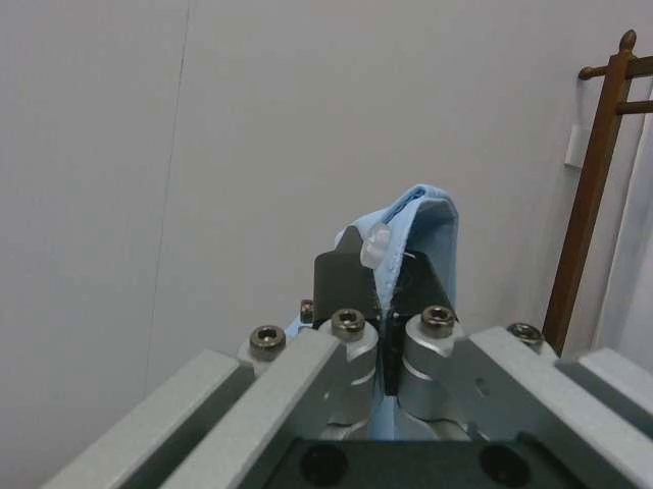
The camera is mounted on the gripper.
Under 40 cm from the camera, pixel x=358, y=259?
Yes
For this image, determine the depth of pixel x=343, y=274. A rough figure will do.
16 cm
